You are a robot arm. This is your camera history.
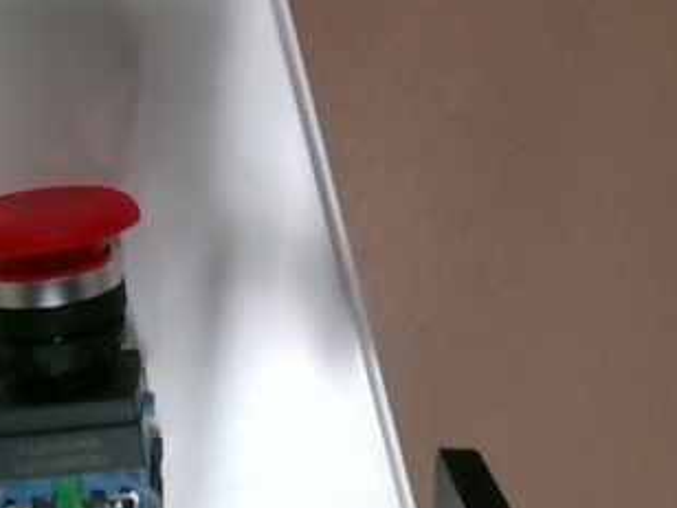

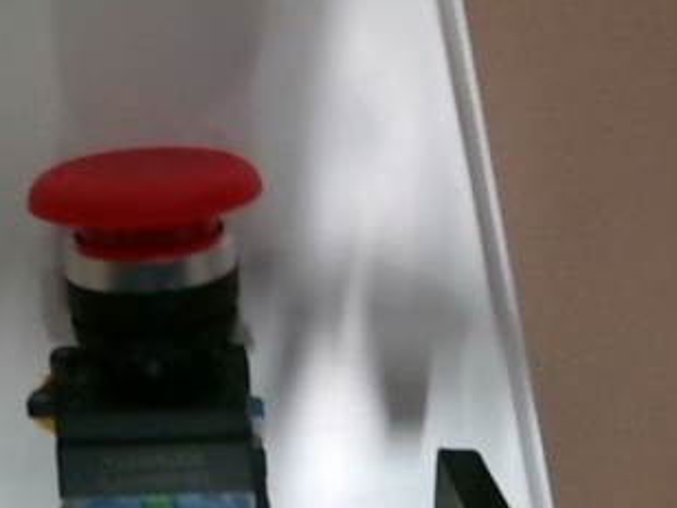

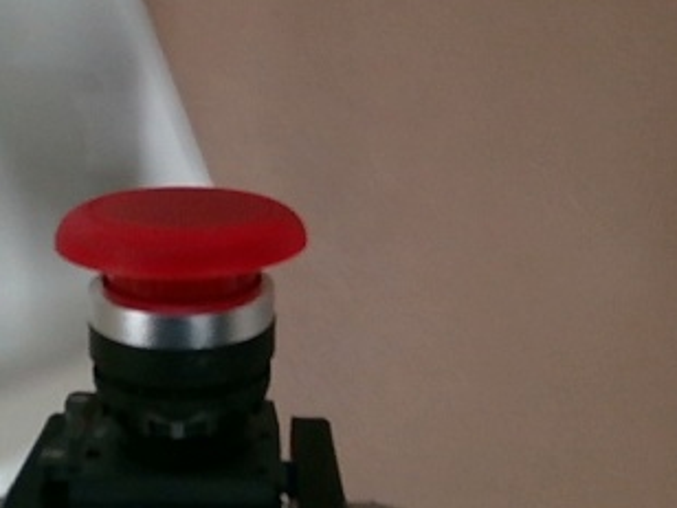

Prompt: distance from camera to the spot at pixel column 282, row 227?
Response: 5.2 inches.

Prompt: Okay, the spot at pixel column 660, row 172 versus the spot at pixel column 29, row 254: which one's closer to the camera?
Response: The spot at pixel column 29, row 254.

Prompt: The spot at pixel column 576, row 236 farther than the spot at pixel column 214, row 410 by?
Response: 11.9 inches.

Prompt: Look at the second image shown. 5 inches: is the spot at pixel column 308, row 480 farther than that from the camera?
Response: Yes.

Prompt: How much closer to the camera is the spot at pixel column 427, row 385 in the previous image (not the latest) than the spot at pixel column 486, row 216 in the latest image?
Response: 9.6 inches.

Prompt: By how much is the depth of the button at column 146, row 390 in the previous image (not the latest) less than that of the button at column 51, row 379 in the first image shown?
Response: 1.1 inches.

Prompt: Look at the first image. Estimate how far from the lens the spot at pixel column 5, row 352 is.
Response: 6.7 inches.

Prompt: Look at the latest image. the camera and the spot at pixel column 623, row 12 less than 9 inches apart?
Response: No.

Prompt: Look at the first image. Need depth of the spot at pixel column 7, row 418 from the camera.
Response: 6.6 inches.

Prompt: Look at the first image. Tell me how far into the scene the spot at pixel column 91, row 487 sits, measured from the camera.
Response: 6.8 inches.

